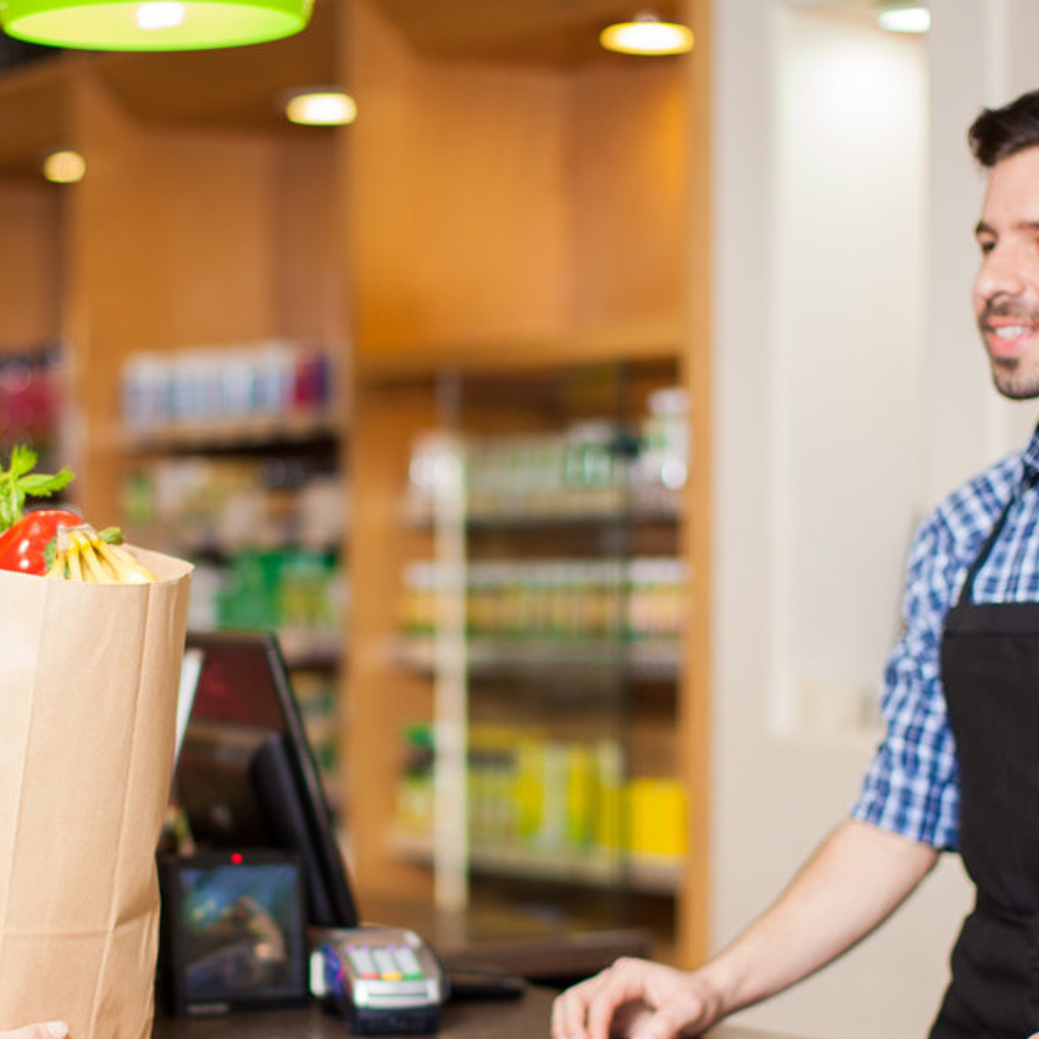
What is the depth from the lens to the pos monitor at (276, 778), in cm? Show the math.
Edge pixels: (229, 633), (321, 928)
True size across the view ≈ 40.1 cm
Size in the image = √((321 − 229)² + (928 − 633)²) = 309 px
Focal length ≈ 2040 px
Depth = focal length × true size ÷ size in the image = 2040 × 40.1 ÷ 309 = 264.7 cm
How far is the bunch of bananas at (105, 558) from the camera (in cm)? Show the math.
Edge pixels: (46, 565), (155, 577)
True size across the view ≈ 9.8 cm
Size in the image = √((155 − 46)² + (577 − 565)²) = 110 px
Depth = focal length × true size ÷ size in the image = 2040 × 9.8 ÷ 110 = 181.7 cm
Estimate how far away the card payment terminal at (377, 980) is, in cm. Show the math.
Edge pixels: (309, 980), (445, 980)
True size across the view ≈ 15.9 cm
Size in the image = 445 − 309 = 136 px
Depth = focal length × true size ÷ size in the image = 2040 × 15.9 ÷ 136 = 238.5 cm
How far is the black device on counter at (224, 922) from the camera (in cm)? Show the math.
Edge pixels: (234, 851), (234, 1011)
True size across the view ≈ 19.8 cm
Size in the image = 1011 − 851 = 160 px
Depth = focal length × true size ÷ size in the image = 2040 × 19.8 ÷ 160 = 252.4 cm
